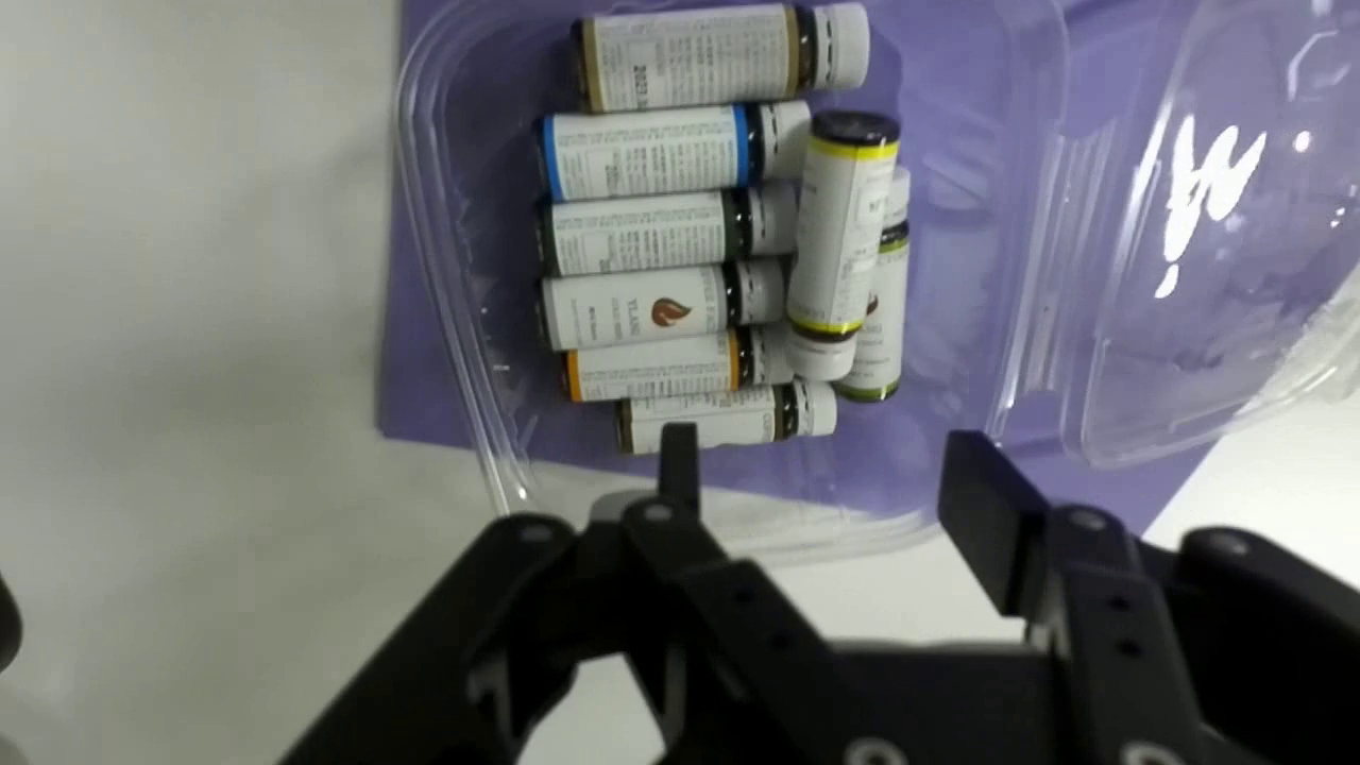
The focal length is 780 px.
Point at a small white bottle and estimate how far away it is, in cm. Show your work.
Position in the image: (607, 309)
Edge pixels: (540, 316), (784, 294)
Apparent span = sqrt((784 - 540)**2 + (316 - 294)**2) = 245 px
Actual span ~ 7.6 cm
Distance = focal length * actual span / apparent span = 780 * 7.6 / 245 = 24.2 cm
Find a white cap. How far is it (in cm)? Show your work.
Position in the image: (786, 118)
Edge pixels: (785, 101), (785, 179)
Apparent span = 179 - 101 = 78 px
Actual span ~ 2.1 cm
Distance = focal length * actual span / apparent span = 780 * 2.1 / 78 = 21.0 cm
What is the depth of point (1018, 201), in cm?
25.5
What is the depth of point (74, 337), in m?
0.262
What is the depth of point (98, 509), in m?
0.304
